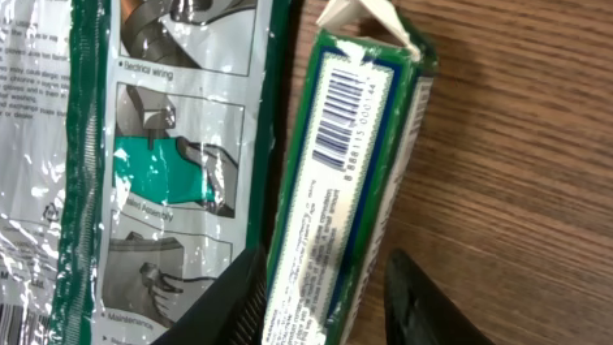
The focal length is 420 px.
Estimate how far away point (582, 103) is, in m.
0.11
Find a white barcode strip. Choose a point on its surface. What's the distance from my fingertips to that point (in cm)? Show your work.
Where the fingertips would meet: pixel (324, 267), depth ≈ 9.5 cm
White barcode strip: pixel (342, 104), depth ≈ 10.0 cm
Ahead = object depth - fingertip depth = 10.0 - 9.5 = 0.5 cm
Right of the fingertips ≈ 0.4 cm
Down from the fingertips ≈ -3.7 cm
Distance = √(ahead² + right² + down²) = √(0.5² + 0.4² + (-3.7)²) = 3.8 cm
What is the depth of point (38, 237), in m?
0.17
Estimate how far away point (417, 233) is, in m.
0.13
